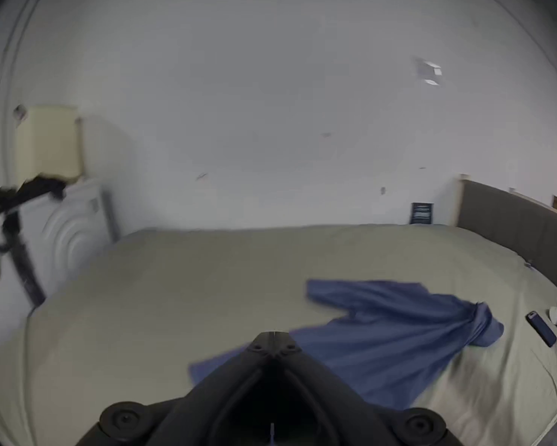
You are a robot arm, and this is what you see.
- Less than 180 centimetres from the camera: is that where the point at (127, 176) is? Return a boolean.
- true
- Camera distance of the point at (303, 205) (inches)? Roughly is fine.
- 44 inches
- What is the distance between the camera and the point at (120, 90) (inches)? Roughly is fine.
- 35 inches
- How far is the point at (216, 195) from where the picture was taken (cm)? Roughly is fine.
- 110 centimetres
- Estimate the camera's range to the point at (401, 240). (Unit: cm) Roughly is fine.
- 86 centimetres
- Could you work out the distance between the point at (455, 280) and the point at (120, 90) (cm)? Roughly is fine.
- 184 centimetres
